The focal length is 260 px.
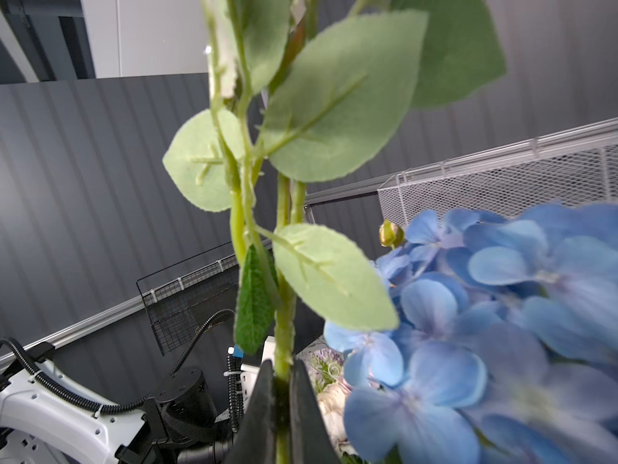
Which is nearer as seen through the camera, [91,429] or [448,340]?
[448,340]

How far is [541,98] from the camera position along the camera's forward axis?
44.4 cm

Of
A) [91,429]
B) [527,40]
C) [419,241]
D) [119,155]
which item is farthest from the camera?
[119,155]

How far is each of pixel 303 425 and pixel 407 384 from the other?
0.176 ft

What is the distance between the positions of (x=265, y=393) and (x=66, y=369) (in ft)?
2.66

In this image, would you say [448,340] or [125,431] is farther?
[125,431]

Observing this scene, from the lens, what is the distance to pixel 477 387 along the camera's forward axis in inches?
3.70

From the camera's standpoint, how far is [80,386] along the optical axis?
1.104 ft

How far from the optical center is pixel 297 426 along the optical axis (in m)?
0.07

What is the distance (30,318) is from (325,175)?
82.5cm

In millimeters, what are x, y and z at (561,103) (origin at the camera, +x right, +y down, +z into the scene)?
(381, -183, 430)

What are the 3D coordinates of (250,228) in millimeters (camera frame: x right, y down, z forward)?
(-18, -1, 79)

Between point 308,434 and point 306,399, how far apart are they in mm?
10

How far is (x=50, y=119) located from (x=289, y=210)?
0.82 m

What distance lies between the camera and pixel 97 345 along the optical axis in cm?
61.5

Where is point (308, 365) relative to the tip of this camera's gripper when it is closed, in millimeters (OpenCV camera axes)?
(8, 136, 295)

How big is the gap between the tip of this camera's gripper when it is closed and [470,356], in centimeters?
6.7

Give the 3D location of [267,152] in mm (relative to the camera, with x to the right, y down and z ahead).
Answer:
(-12, -21, 73)

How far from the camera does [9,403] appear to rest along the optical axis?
0.29m

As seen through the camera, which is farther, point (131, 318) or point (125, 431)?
point (131, 318)

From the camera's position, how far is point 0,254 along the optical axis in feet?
1.68

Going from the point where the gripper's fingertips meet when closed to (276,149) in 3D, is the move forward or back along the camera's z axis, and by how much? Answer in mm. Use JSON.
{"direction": "back", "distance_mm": 23}

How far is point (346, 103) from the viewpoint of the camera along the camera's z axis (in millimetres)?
67

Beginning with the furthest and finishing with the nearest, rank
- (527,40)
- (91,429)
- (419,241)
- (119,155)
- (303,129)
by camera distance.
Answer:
(119,155) → (527,40) → (91,429) → (419,241) → (303,129)

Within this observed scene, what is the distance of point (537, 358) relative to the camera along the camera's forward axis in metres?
0.10

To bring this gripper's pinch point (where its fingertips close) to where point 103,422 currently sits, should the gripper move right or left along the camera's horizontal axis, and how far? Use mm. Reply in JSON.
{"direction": "left", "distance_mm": 253}

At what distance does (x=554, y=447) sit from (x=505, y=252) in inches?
2.33
